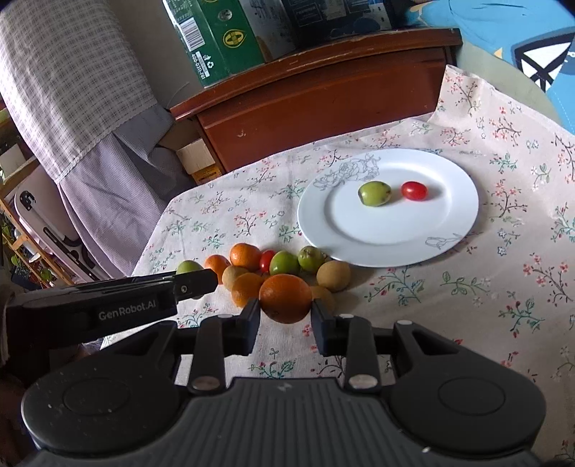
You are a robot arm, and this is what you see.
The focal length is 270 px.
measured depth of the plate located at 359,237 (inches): 10
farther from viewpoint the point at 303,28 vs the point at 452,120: point at 303,28
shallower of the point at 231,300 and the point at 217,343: point at 217,343
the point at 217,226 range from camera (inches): 15
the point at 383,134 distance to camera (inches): 16
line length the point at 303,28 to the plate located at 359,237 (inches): 22
